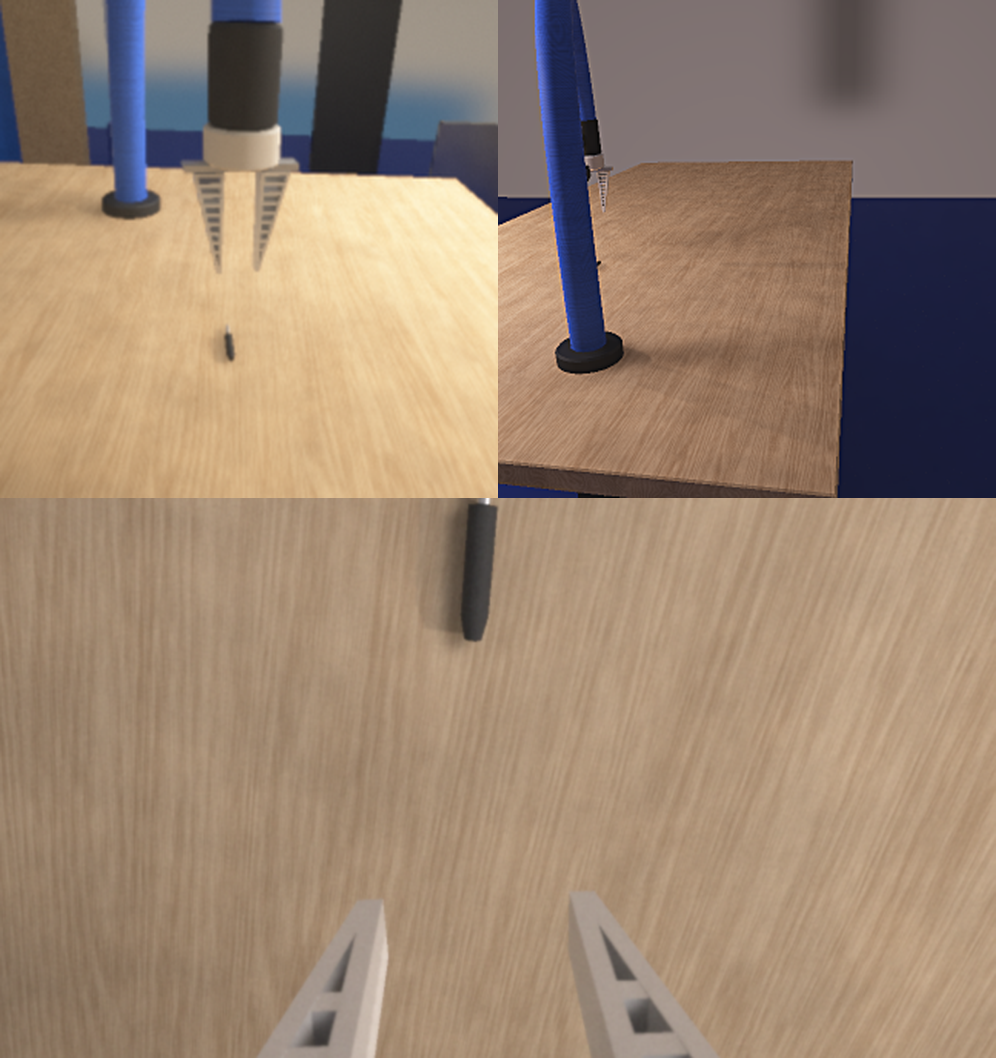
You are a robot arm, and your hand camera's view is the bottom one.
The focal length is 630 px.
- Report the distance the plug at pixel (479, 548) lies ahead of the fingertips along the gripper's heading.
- About 0.097 m, forward only.
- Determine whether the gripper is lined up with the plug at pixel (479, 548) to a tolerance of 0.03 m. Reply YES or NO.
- NO
